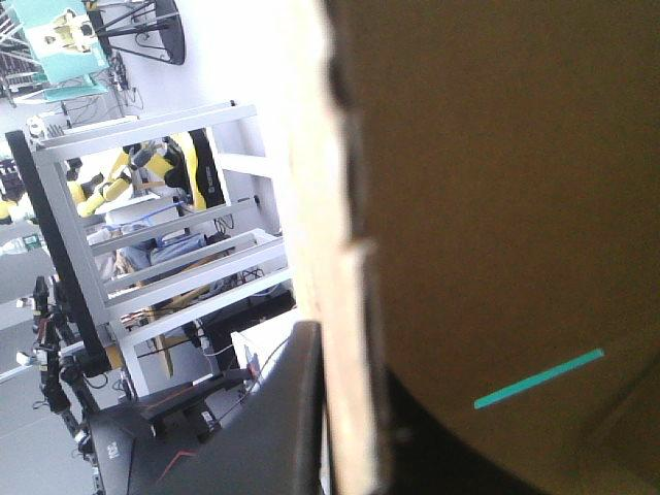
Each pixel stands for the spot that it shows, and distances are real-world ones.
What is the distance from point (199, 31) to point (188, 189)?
3.439 ft

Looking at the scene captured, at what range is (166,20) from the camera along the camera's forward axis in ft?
10.74

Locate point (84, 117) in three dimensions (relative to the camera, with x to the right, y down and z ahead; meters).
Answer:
(-2.453, -1.057, 5.215)

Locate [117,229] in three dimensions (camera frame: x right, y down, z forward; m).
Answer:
(-1.491, 0.059, 3.656)

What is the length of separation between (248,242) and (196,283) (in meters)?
0.90

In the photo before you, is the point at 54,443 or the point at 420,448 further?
the point at 54,443

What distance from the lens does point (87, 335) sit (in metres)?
1.68

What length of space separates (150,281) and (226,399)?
1075 millimetres

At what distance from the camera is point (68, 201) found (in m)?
1.65

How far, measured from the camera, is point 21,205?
2712 mm

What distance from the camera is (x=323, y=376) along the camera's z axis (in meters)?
0.10

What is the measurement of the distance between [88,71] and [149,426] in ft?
7.41

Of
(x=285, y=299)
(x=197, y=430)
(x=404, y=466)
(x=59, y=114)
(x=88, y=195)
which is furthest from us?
(x=59, y=114)

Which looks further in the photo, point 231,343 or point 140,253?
point 140,253

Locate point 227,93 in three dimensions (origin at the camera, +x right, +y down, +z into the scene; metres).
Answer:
(-0.538, -0.697, 2.784)

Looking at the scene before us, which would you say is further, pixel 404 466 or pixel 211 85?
pixel 211 85

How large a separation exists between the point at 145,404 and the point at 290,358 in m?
1.78

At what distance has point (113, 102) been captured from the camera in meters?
5.32

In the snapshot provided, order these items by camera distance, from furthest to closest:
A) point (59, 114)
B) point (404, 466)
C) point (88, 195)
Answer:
1. point (59, 114)
2. point (88, 195)
3. point (404, 466)

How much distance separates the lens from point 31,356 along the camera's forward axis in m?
1.74

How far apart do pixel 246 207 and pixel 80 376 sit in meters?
1.44

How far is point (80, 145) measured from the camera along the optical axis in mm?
1713

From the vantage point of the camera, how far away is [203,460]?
66 millimetres
